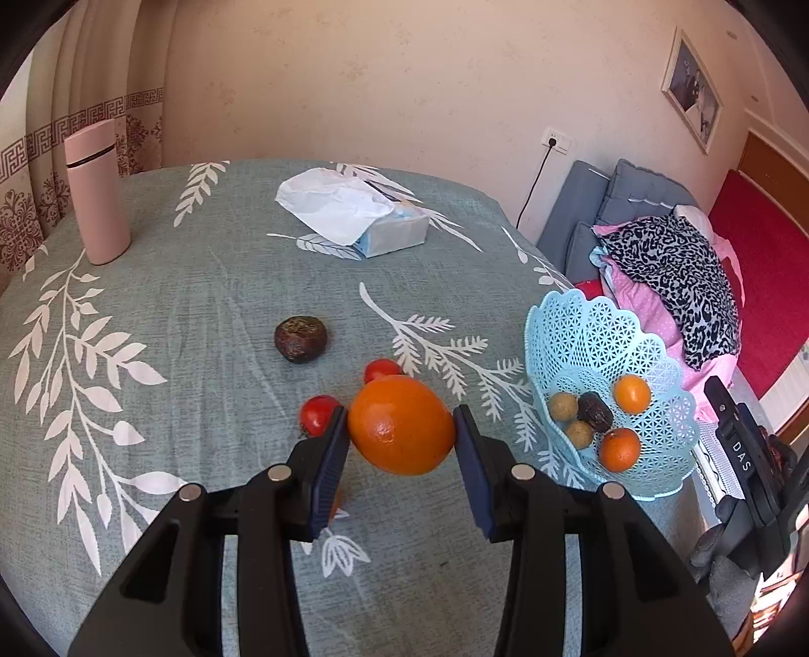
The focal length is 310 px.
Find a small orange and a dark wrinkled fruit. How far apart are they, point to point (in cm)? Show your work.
Small orange: at (619, 450), depth ≈ 18.8 cm
Dark wrinkled fruit: at (302, 336), depth ≈ 21.4 cm
Difference in the image plane ≈ 25.9 cm
Depth difference = 21.4 − 18.8 = 2.6 cm
Straight-line distance = √(difference in the image plane² + depth difference²) = √(25.9² + 2.6²) = 26.0 cm
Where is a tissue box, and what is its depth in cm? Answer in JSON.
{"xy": [403, 229], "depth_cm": 33.4}
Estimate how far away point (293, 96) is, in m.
0.724
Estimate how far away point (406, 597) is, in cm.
12.7
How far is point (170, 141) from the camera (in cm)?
65.6
